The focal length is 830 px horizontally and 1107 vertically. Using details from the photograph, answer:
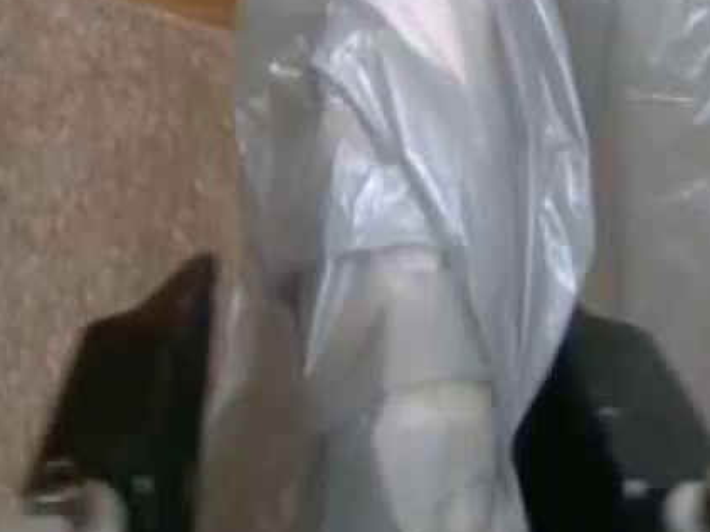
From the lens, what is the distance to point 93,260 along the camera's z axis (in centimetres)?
36.4

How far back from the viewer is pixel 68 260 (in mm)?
359

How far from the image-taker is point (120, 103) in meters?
0.399

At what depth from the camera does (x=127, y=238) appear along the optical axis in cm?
37.4

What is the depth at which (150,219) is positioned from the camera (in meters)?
0.382
